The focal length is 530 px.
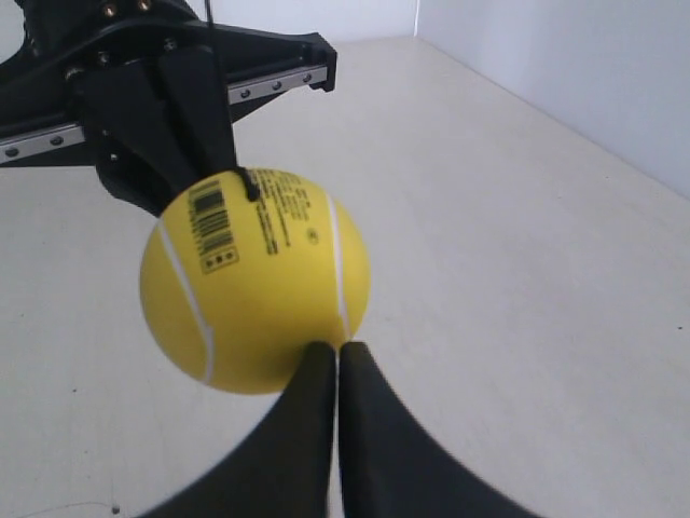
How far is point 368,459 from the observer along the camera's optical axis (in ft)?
0.237

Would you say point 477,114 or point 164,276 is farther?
point 477,114

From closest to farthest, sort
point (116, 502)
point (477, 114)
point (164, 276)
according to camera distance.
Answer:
point (164, 276) → point (116, 502) → point (477, 114)

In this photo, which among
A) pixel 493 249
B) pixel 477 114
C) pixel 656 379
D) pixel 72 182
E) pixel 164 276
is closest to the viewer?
pixel 164 276

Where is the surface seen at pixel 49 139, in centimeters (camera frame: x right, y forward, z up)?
(-9.9, 18.0, 3.3)

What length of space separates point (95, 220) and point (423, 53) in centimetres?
59.6

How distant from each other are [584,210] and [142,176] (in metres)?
0.398

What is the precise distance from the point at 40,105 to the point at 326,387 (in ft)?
0.476

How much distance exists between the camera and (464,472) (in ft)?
0.229

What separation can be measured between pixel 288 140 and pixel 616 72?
33.6 centimetres

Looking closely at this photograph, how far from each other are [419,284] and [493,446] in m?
0.131

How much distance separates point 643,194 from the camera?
1.625 ft

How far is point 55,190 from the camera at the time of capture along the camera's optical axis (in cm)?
48.6

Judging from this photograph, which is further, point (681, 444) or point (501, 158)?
point (501, 158)

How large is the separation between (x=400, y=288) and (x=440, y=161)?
212 millimetres

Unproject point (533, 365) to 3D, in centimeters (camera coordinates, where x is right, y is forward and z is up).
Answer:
(11.3, 31.9, -7.6)

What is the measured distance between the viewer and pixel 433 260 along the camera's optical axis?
40.3 centimetres

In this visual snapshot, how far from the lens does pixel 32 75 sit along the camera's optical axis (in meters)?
0.168

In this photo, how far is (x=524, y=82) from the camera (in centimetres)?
65.6

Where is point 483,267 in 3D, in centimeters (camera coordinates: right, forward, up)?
(10.5, 39.8, -2.2)

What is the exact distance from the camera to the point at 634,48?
0.500 meters

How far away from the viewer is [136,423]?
0.282 m
